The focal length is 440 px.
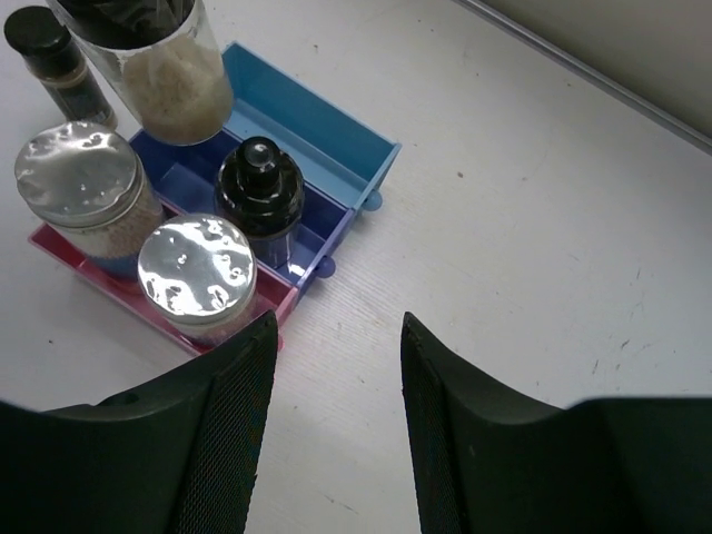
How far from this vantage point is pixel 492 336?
404mm

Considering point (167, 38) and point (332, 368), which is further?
point (332, 368)

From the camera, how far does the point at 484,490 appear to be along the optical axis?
58mm

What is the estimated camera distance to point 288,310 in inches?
13.23

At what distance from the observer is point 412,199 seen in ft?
1.42

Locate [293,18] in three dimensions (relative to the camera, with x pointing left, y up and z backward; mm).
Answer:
(69, 278, -471)

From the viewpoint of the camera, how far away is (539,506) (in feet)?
0.14

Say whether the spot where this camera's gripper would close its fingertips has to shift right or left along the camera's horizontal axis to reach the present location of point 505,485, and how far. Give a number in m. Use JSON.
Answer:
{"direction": "right", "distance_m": 0.025}

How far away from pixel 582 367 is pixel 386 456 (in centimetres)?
20.7

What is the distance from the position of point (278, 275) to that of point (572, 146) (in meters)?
0.38

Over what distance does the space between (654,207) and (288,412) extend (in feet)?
1.49

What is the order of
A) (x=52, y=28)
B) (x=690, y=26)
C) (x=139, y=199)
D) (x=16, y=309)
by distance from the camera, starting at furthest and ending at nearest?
(x=690, y=26) > (x=16, y=309) > (x=52, y=28) > (x=139, y=199)

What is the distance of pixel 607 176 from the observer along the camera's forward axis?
0.49 m

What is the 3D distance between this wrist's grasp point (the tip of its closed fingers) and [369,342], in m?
0.24

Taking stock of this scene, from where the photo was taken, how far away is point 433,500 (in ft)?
0.27

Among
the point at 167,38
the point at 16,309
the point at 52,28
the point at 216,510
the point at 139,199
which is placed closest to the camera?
the point at 216,510

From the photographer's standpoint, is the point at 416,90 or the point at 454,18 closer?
the point at 416,90

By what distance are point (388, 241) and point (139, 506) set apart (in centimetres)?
36.2

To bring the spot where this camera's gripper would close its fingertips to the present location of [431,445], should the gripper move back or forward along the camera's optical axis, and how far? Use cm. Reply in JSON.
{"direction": "back", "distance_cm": 6.4}

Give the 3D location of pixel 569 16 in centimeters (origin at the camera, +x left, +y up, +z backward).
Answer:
(-26.2, 31.7, -53.0)

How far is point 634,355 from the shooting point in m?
0.43

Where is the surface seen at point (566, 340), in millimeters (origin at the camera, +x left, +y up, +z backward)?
(-203, -65, -417)

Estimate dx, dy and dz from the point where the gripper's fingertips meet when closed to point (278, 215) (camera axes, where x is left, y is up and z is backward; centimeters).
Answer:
(4.4, 5.4, -13.3)

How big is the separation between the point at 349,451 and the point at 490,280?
8.02 inches

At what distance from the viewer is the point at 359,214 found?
411 mm

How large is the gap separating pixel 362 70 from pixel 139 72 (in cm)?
30.1

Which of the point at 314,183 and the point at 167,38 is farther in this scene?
the point at 314,183
